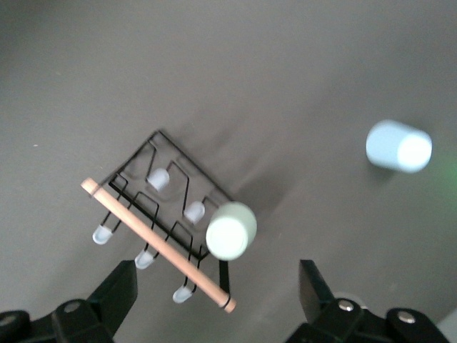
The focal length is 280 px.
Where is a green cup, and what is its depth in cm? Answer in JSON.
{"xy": [230, 230], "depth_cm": 35.5}
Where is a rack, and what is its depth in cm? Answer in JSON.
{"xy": [168, 214], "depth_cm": 50.7}
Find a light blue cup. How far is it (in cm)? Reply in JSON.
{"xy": [398, 146], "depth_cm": 42.3}
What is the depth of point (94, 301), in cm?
11.5
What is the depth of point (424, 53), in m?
0.475
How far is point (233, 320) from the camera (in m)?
0.582
